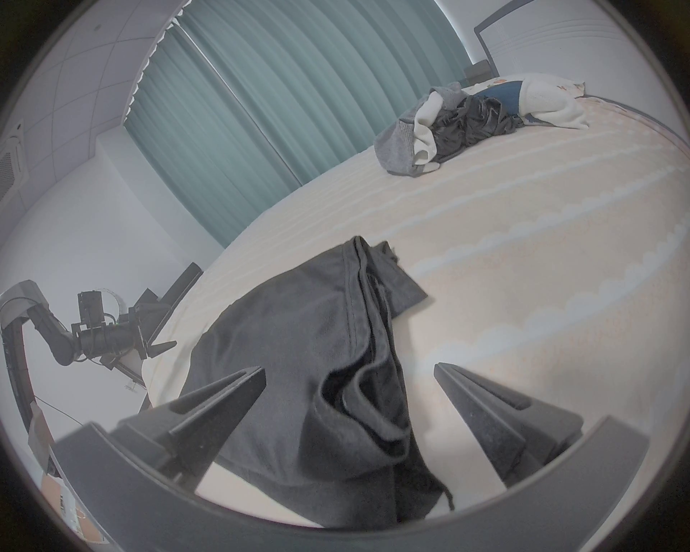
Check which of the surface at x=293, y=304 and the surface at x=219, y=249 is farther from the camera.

The surface at x=219, y=249 is further.

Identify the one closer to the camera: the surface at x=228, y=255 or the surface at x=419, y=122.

The surface at x=419, y=122 is closest.

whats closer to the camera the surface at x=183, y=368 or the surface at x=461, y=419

The surface at x=461, y=419 is closer.

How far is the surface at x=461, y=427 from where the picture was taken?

It's 6.2 centimeters away.

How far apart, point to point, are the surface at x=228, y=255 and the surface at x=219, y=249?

It comes to 193.4 centimeters.

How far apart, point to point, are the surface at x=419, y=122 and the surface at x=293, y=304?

About 34.1 centimeters.

